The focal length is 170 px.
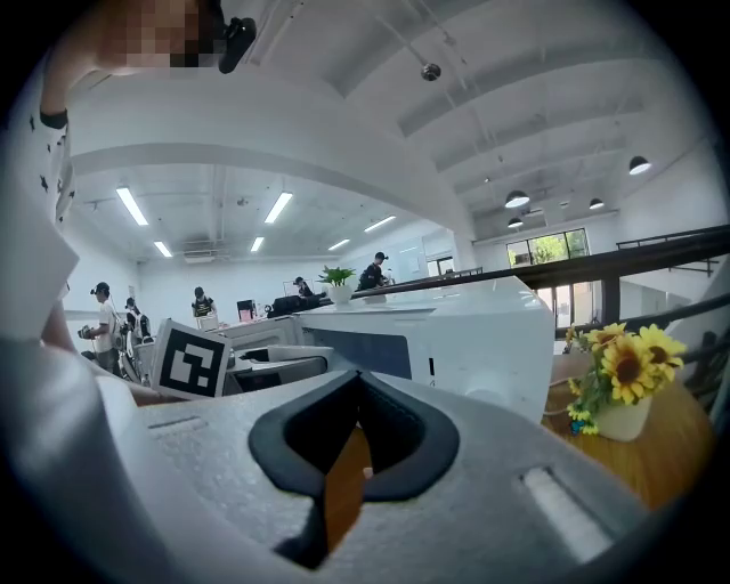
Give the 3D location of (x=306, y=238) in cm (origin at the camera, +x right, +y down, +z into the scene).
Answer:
(-205.5, -174.1, 584.8)

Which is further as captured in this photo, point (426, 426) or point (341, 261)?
point (341, 261)

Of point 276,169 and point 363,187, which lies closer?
point 276,169

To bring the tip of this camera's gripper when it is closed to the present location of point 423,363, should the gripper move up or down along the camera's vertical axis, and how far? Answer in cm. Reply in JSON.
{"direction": "down", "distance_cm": 3.5}

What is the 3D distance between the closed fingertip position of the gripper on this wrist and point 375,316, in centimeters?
12.1

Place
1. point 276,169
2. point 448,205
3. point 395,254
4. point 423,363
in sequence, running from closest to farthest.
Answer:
point 423,363 → point 276,169 → point 448,205 → point 395,254

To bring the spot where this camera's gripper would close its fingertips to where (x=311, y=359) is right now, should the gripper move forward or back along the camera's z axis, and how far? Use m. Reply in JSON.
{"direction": "forward", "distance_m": 0.086}

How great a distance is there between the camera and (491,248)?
500.8 cm

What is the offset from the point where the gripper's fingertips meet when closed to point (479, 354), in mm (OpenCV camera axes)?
(97, -1, 8)

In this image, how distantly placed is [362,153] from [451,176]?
324.4 cm

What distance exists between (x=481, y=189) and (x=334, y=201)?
14.393 feet

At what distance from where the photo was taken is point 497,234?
478.1cm

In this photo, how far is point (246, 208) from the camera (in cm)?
355.1

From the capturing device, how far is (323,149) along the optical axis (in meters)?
1.369

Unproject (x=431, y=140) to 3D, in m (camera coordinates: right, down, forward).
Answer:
(1.363, -2.958, 2.709)

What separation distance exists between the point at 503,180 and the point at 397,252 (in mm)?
3864

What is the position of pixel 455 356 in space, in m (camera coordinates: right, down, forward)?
(0.077, 0.058, 0.130)

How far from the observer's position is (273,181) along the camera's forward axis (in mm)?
3020

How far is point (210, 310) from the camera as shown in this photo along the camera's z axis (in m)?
2.719

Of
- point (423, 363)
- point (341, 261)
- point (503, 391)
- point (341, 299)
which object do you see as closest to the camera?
point (503, 391)

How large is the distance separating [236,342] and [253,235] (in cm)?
578.1

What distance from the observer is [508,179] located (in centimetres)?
352.4

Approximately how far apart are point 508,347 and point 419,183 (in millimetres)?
3370

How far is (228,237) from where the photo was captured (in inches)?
174.51

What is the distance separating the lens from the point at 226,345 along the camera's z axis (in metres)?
0.126

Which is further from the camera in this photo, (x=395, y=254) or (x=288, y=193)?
(x=395, y=254)

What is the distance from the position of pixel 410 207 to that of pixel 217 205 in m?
4.063
